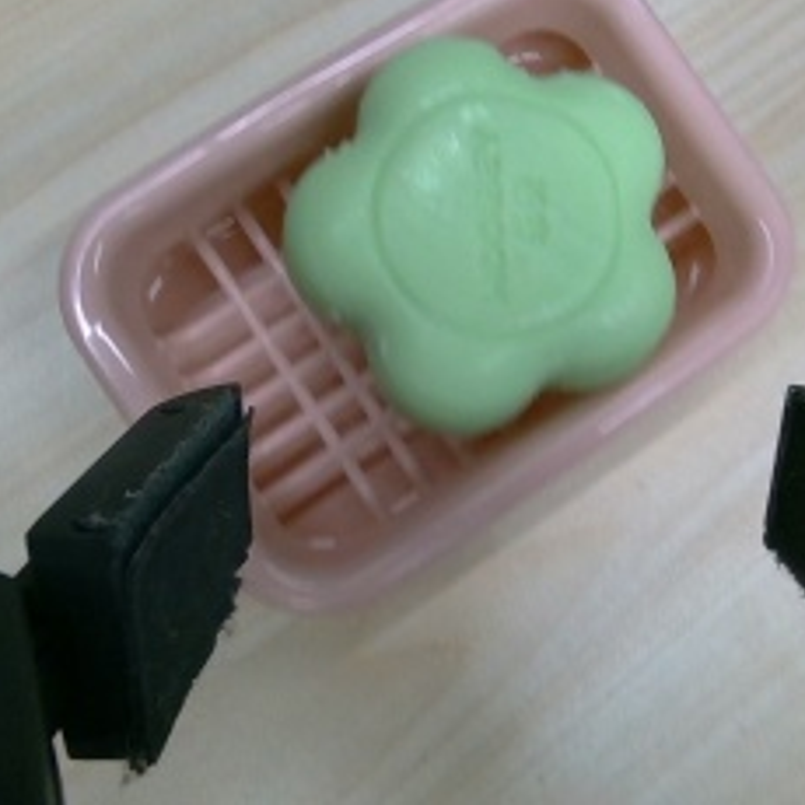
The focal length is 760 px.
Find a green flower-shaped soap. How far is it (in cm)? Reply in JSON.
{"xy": [484, 229], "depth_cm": 11.6}
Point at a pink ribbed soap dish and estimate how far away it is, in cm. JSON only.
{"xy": [733, 176], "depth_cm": 14.5}
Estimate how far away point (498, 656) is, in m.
0.163
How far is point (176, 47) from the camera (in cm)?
16.6
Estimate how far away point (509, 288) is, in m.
0.116
